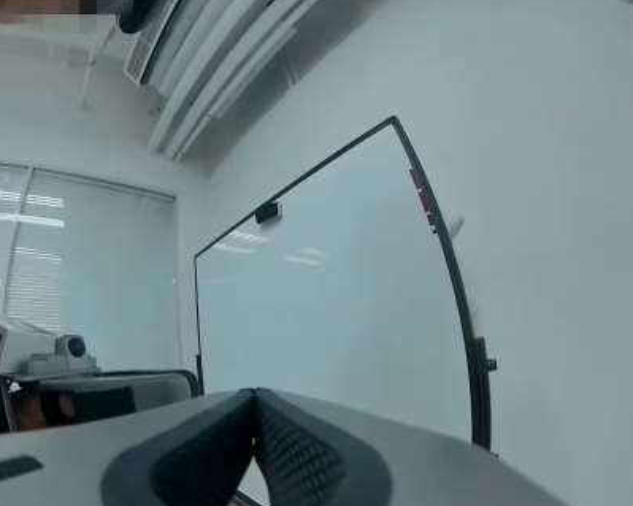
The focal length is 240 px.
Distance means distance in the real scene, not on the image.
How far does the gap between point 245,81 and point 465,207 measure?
59.12 inches

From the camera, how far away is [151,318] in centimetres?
128.2

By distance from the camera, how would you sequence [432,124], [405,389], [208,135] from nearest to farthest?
[405,389] < [432,124] < [208,135]

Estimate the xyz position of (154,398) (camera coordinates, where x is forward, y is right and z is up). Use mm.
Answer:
(105, -91, -88)

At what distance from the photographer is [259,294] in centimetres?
89.3

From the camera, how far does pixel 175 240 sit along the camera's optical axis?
1573 millimetres

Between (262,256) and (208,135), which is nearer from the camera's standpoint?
(262,256)

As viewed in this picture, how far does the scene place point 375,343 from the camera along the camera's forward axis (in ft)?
1.972

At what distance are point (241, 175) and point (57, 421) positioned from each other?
175.6cm

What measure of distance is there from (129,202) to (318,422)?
1904 mm

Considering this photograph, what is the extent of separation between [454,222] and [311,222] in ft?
1.348

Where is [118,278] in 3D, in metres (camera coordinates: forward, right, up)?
(1.182, -1.248, -0.149)

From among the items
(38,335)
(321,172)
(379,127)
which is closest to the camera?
(38,335)

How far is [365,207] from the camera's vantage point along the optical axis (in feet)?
2.227

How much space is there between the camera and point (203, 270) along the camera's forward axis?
47.19 inches

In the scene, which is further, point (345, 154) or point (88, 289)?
point (88, 289)

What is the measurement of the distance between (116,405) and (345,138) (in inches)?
49.63

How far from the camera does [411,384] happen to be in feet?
1.732

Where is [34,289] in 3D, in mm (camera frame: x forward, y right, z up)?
(746, -1556, -181)

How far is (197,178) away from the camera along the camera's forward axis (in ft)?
6.177

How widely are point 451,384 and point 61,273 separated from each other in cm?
184.1

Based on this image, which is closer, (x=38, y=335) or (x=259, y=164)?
(x=38, y=335)

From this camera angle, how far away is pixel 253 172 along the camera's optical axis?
5.152ft
